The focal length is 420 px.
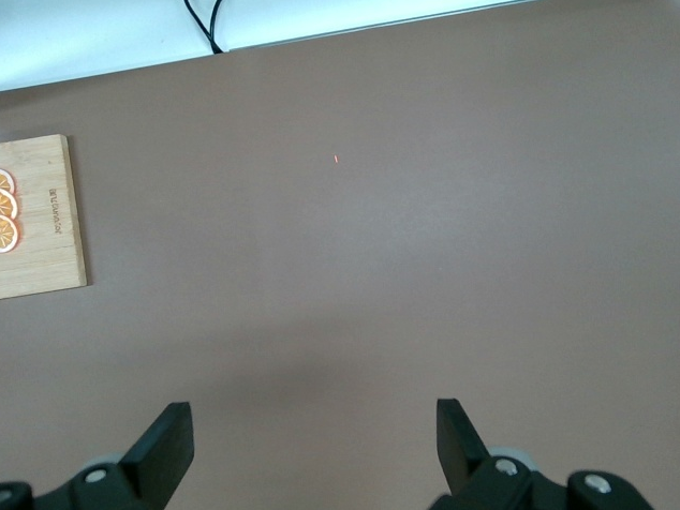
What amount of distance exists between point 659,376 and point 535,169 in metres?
0.362

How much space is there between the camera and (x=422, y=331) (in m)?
0.629

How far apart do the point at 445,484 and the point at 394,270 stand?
336mm

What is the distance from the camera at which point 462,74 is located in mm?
630

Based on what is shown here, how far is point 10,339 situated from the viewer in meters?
0.651

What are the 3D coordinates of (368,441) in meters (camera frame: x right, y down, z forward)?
(0.044, 0.286, 0.630)

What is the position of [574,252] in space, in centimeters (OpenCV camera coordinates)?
(35.4, -0.4, 62.1)

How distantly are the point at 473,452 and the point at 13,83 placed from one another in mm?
841

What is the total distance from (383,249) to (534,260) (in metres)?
0.229

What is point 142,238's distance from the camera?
0.646 m

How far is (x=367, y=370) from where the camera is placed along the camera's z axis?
24.85 inches

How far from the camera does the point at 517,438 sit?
0.621 meters

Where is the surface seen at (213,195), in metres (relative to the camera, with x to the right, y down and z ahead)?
(-0.194, -0.092, 0.642)

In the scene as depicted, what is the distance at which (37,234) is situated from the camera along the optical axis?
637 millimetres

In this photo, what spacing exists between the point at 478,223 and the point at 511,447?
1.126 feet

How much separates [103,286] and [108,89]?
1.018ft

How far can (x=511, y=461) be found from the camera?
0.105 meters

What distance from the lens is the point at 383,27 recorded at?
635 mm
